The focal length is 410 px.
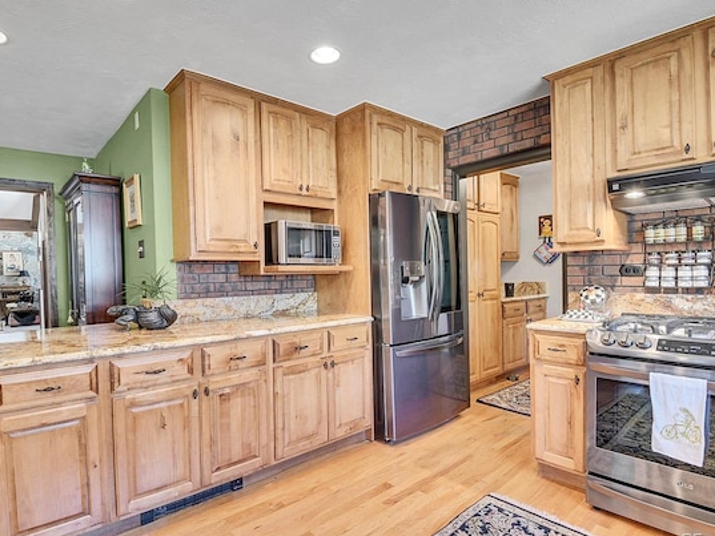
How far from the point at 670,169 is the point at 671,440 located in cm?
138

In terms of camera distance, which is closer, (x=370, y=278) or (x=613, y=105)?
(x=613, y=105)

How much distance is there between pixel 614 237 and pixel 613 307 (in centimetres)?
51

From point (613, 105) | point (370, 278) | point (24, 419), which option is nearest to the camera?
point (24, 419)

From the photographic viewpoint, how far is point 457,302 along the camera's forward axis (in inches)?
136

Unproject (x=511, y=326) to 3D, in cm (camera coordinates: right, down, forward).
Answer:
(173, 66, 469)

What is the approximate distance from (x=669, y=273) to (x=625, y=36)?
136cm

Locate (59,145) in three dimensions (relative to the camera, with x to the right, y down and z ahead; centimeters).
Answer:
(-279, -114, 372)

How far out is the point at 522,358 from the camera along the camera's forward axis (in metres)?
4.88

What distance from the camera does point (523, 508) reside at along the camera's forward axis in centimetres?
216

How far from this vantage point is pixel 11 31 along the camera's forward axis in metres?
1.95

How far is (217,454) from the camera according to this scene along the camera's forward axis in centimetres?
221

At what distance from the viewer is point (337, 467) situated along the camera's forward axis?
2.64 metres

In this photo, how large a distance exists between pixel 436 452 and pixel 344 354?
93 centimetres

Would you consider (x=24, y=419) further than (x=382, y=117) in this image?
No

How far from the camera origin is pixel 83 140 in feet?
11.8

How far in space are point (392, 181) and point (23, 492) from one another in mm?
2822

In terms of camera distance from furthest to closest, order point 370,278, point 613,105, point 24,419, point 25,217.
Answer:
point 25,217
point 370,278
point 613,105
point 24,419

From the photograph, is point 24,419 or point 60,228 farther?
point 60,228

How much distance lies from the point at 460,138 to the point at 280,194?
5.69ft

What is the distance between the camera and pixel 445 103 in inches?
122

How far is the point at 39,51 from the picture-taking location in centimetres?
215

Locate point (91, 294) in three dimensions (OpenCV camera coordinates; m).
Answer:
(-2.14, 0.21, 3.20)
